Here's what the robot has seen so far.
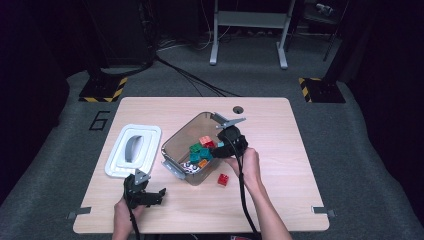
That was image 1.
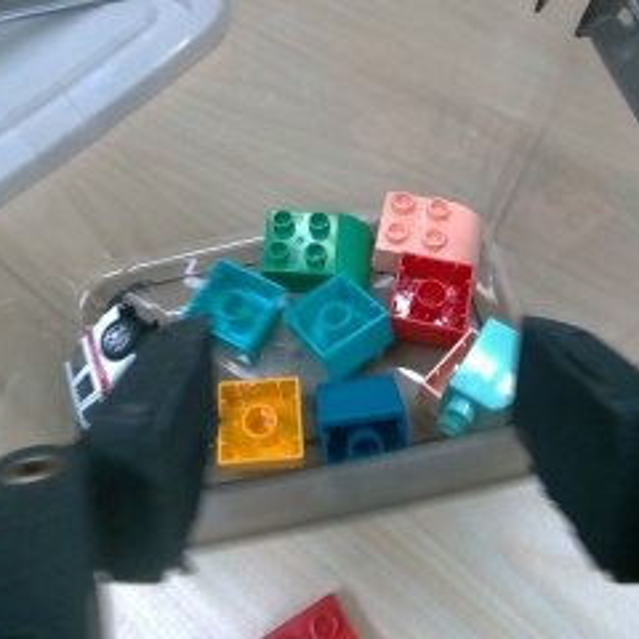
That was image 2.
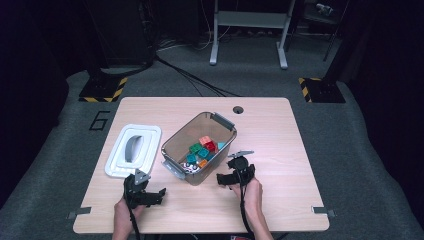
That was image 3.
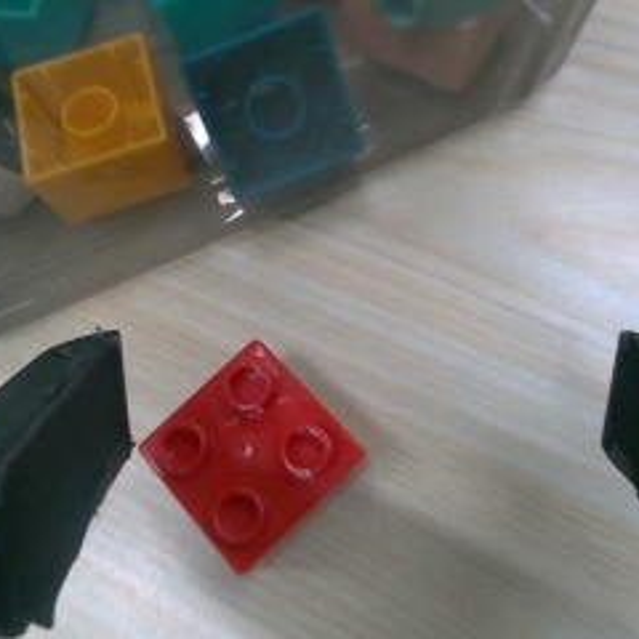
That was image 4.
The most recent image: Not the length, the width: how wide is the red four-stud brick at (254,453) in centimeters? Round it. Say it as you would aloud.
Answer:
three centimetres
